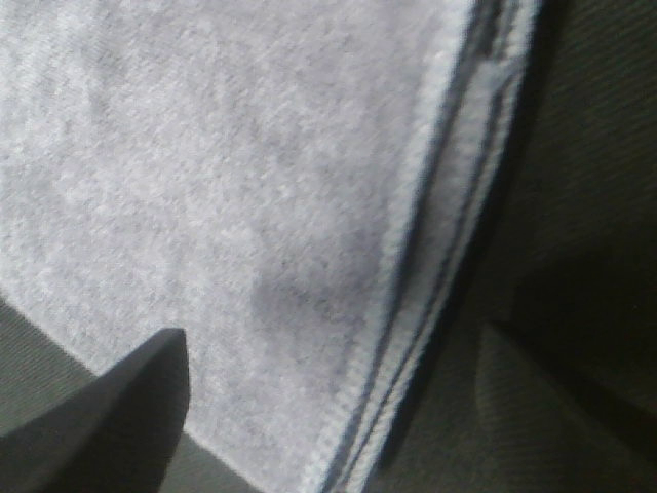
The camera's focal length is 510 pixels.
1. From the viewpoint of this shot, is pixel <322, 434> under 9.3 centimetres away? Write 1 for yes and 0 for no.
0
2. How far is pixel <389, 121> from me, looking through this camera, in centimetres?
around 11.2 centimetres
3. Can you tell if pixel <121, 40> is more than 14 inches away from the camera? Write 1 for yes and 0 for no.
0
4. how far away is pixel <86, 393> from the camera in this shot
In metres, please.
around 0.087 metres
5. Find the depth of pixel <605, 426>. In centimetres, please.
around 7.5 centimetres
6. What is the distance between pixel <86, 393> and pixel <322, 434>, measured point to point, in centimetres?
around 7.0 centimetres
